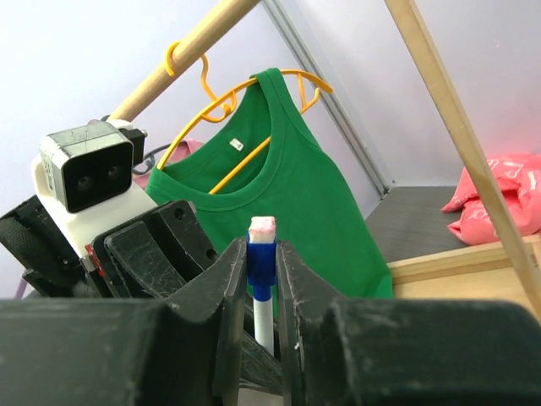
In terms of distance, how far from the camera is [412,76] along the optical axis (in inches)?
28.08

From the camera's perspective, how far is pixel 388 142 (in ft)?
2.94

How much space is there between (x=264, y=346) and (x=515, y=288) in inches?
20.64

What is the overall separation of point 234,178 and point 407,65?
0.50 m

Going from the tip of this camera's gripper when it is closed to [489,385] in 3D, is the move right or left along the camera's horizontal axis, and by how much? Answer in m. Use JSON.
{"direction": "right", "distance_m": 0.022}

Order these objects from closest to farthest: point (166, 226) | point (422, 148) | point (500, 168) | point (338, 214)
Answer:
1. point (166, 226)
2. point (338, 214)
3. point (500, 168)
4. point (422, 148)

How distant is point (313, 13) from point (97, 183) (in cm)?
77.9

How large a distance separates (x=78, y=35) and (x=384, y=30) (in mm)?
621

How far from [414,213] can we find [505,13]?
0.43 metres

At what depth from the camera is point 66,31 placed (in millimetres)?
640

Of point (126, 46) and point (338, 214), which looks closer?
point (338, 214)

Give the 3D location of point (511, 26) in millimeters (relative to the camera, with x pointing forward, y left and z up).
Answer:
(536, -400, 293)

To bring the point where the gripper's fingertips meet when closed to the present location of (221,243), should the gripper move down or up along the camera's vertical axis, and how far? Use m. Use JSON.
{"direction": "down", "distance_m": 0.031}

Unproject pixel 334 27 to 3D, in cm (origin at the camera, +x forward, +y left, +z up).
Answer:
(77.1, -16.0, 41.9)

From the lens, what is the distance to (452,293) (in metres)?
0.57

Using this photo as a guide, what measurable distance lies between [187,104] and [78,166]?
0.63 meters

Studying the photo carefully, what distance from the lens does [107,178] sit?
192mm

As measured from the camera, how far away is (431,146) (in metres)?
0.80

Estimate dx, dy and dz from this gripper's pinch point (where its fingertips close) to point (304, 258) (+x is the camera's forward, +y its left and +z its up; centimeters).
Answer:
(36.7, -6.2, -6.2)

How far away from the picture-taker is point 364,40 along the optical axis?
0.74 m

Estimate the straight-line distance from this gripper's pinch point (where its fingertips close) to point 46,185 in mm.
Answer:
131

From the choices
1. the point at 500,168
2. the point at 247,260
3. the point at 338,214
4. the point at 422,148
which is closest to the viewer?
the point at 247,260

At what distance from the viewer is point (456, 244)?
658 mm

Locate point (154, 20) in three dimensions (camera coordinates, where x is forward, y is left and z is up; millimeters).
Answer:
(713, 242, 403)

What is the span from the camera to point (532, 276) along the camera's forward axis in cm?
40.0

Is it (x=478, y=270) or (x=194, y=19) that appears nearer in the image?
(x=478, y=270)

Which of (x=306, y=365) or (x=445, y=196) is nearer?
(x=306, y=365)
